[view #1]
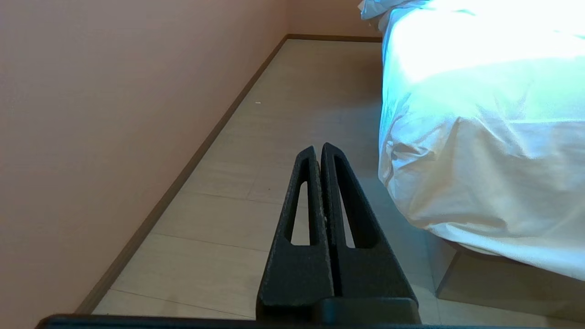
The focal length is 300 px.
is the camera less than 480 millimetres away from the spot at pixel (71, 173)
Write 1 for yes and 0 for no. 0
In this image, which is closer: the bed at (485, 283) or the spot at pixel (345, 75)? The bed at (485, 283).
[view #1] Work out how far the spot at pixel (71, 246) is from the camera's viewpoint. Approximately 691 millimetres.
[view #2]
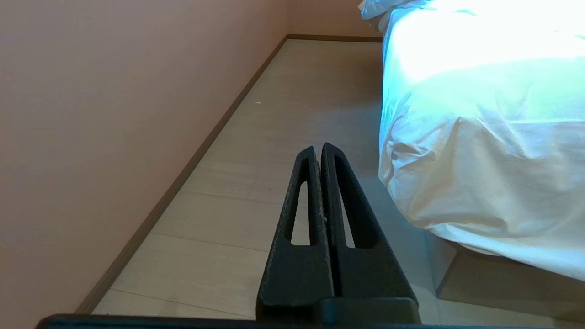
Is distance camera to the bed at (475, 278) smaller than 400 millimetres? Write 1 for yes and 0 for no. 0
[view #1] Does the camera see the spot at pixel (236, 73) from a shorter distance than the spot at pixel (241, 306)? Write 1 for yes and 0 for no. 0
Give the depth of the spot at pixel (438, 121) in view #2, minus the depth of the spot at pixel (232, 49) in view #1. -1036 millimetres.
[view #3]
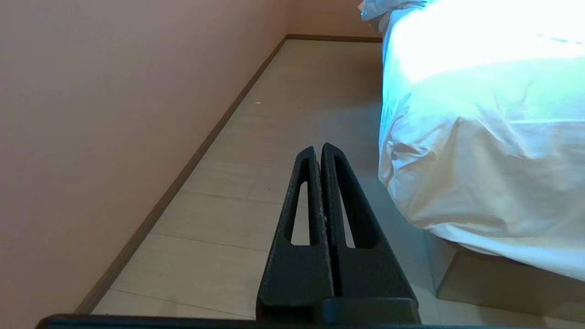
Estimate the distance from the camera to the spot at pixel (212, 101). Approximately 1332 millimetres.
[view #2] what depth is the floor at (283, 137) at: Approximately 1392 millimetres.
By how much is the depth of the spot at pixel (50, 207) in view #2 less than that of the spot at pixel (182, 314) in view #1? 126 millimetres.
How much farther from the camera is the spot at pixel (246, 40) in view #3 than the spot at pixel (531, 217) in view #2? 1176 millimetres.
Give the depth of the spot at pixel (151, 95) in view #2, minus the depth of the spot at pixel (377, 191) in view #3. -180 millimetres.
